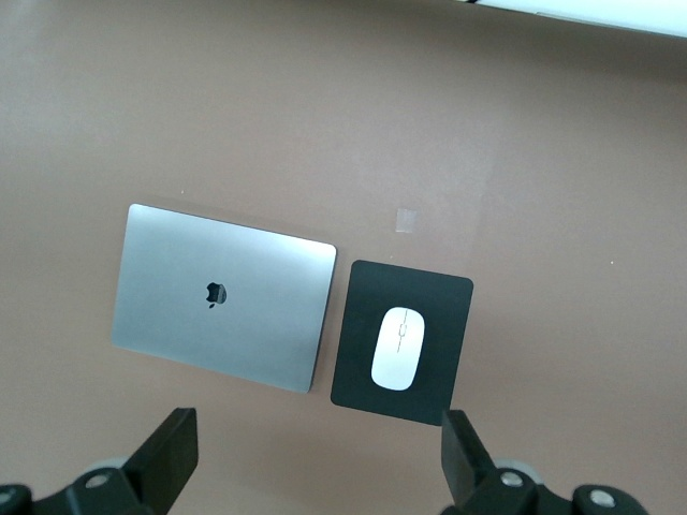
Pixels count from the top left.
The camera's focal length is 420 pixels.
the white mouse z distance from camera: 0.56 m
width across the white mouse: 0.06 m
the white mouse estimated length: 0.12 m
